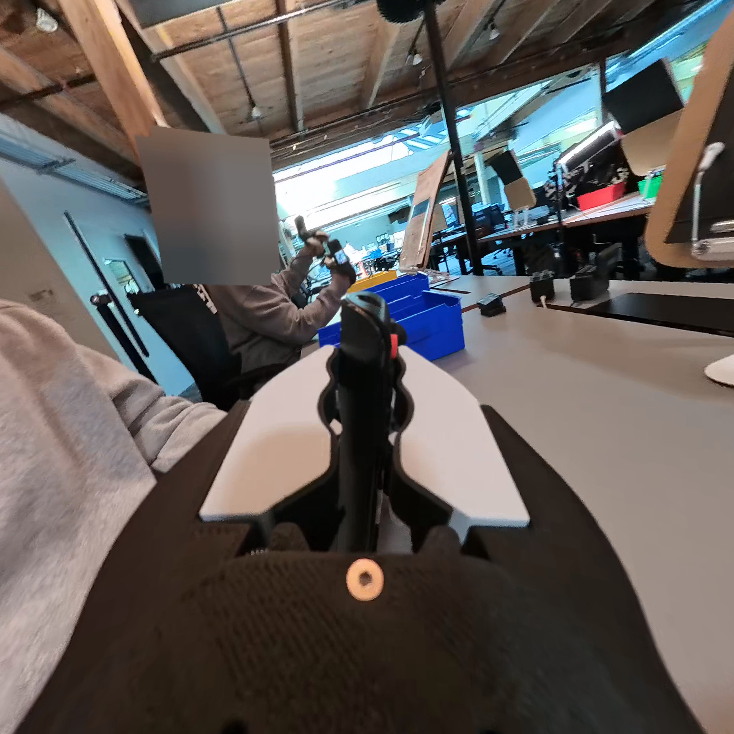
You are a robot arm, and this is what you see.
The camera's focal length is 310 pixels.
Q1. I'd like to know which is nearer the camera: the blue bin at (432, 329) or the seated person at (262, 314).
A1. The blue bin.

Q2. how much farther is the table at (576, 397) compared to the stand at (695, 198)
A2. 0.090 m.

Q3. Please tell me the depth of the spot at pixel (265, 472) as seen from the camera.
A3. 0.073 m.

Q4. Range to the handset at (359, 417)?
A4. 0.125 m.

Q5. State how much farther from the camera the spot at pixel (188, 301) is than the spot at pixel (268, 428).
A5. 1.245 m.

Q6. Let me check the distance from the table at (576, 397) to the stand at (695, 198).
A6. 0.212 m.

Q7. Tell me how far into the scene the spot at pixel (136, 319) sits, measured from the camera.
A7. 3.813 m.

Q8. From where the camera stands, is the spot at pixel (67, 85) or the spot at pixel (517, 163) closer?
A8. The spot at pixel (517, 163).

